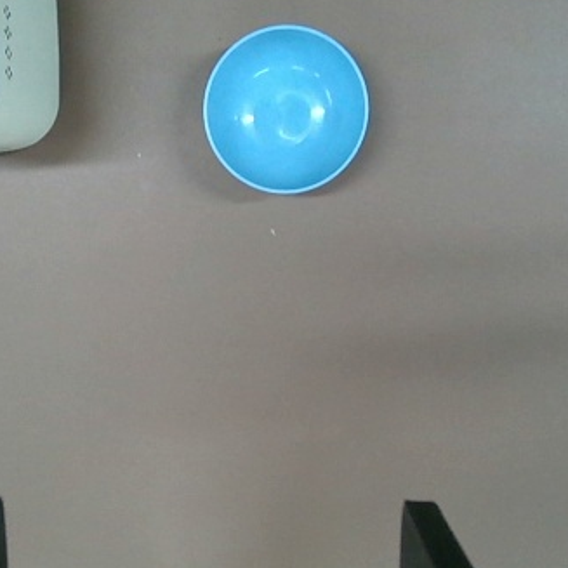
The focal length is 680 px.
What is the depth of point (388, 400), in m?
0.641
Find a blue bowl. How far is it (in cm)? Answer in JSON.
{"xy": [287, 106], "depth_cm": 58.6}
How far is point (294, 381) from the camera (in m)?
0.639
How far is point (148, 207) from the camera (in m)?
0.616
